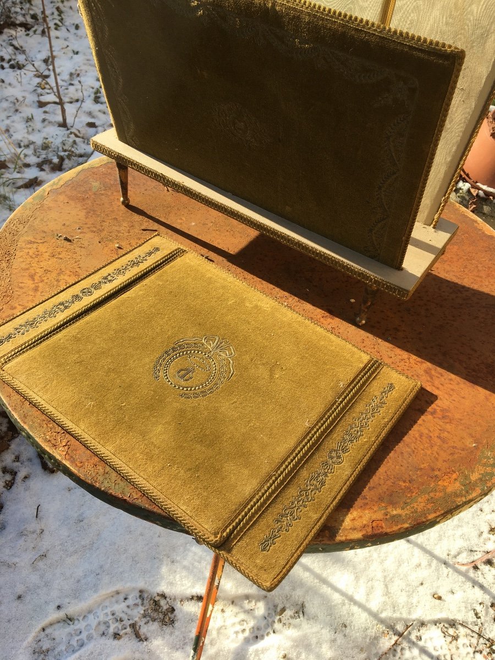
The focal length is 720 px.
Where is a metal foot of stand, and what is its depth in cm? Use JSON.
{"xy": [123, 182], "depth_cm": 75.7}
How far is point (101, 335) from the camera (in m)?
0.607
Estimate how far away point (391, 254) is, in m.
0.600
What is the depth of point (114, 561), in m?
0.748
